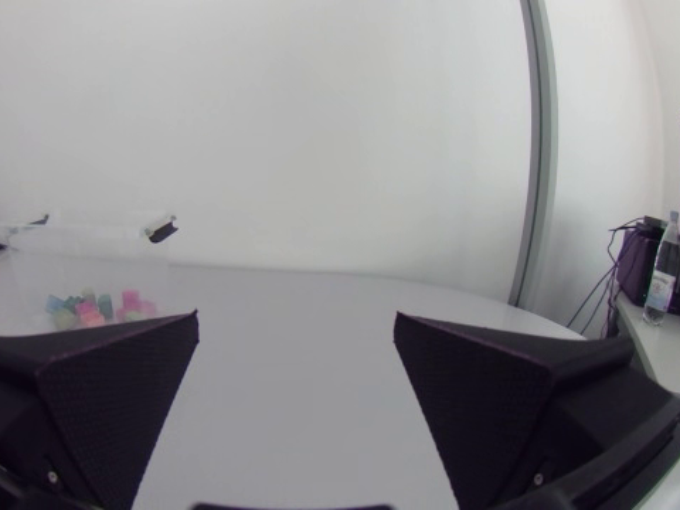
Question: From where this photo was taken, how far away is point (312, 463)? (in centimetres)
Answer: About 25.1 cm.

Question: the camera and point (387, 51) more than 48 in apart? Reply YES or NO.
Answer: NO.

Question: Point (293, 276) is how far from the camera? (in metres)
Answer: About 0.763 m.

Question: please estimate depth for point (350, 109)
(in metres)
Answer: About 0.731 m.

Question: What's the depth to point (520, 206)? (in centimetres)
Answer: About 87.6 cm.

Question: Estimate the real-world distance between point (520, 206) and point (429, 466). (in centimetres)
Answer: About 85.2 cm.

